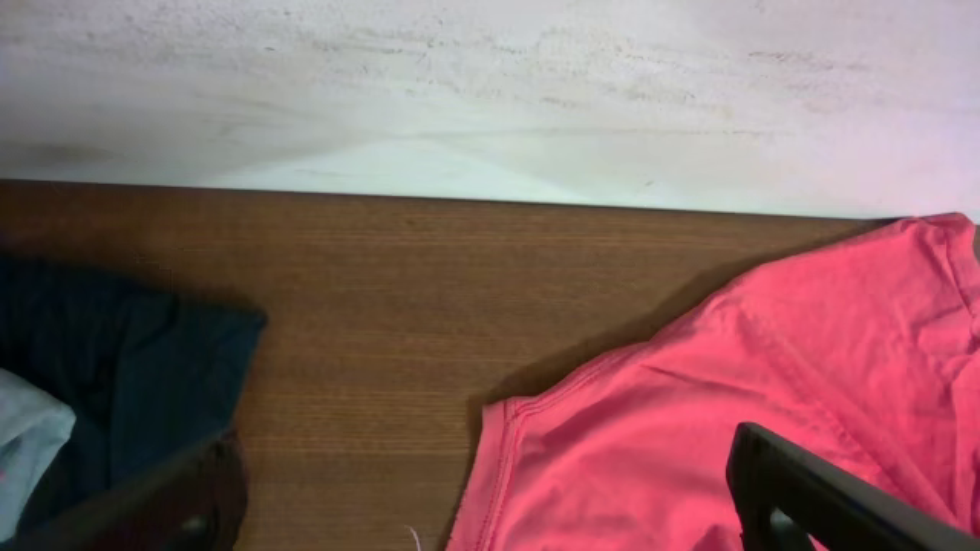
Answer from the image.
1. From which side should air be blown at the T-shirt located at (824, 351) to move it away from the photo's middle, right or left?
left
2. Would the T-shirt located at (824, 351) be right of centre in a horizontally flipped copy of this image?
no
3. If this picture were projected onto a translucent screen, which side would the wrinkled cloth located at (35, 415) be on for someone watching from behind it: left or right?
right
